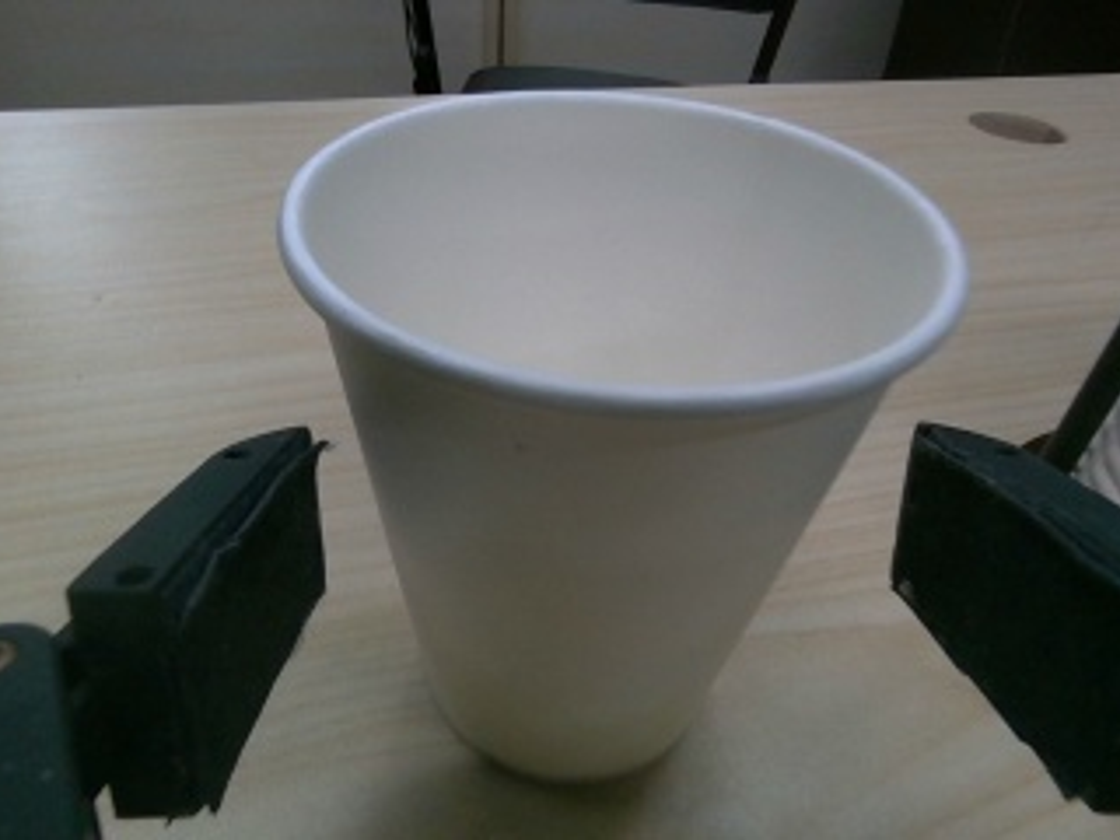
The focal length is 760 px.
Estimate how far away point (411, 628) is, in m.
0.148
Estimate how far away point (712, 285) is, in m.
0.121
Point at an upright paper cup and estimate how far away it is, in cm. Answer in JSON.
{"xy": [617, 404], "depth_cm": 5.5}
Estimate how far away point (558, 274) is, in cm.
12.6
